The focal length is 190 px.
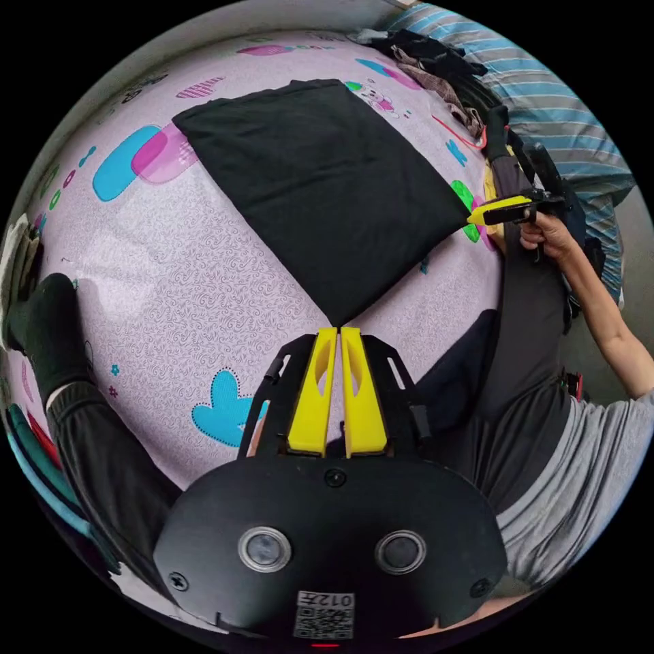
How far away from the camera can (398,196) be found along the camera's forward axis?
21.9 cm

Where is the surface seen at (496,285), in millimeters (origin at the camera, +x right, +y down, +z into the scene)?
(408, -115, 349)

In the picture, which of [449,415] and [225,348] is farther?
[449,415]

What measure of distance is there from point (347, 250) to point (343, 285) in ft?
0.142

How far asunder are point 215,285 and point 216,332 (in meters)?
0.051

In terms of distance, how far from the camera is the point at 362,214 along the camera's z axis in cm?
20.9

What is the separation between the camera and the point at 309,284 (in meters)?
0.208

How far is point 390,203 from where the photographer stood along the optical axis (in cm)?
21.7

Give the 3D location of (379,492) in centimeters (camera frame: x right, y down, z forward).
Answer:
(1.4, 4.5, 4.2)

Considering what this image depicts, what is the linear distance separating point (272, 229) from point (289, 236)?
22 millimetres

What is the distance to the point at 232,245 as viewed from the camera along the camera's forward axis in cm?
18.1

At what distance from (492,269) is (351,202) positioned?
387mm

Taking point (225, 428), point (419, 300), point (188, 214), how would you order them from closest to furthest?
point (188, 214) → point (225, 428) → point (419, 300)

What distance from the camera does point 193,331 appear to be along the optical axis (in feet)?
0.584

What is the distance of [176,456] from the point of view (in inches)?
6.89

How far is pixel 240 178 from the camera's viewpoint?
165 millimetres

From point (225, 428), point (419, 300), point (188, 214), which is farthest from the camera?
point (419, 300)

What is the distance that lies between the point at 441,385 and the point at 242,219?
1.184ft

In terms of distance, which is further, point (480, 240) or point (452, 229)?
point (480, 240)

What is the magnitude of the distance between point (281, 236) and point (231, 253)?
0.187 feet

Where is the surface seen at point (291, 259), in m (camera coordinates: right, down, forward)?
(-0.042, -0.080, 0.200)

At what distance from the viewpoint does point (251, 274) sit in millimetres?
192

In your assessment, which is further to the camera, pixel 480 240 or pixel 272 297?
pixel 480 240
